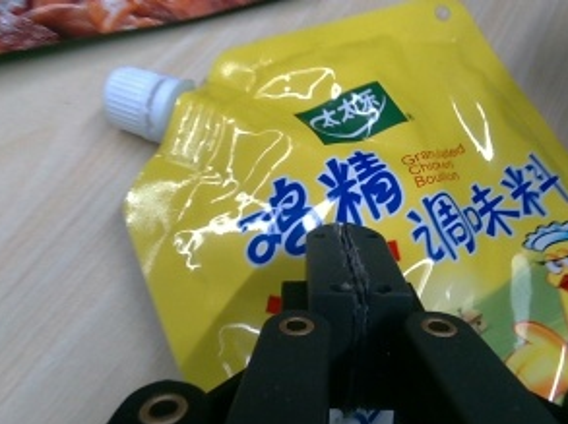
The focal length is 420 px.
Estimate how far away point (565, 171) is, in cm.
13.3
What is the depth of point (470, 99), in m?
0.142
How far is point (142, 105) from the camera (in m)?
0.125
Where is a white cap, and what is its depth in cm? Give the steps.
Location: (140, 95)
Edge pixels: (130, 130), (154, 71)
Size in pixels = √((154 - 130)² + (130 - 71)²) = 64 px
True size ≈ 2.0 cm
Depth = focal length × true size / size in pixels = 420 × 2.0 / 64 = 13.1 cm
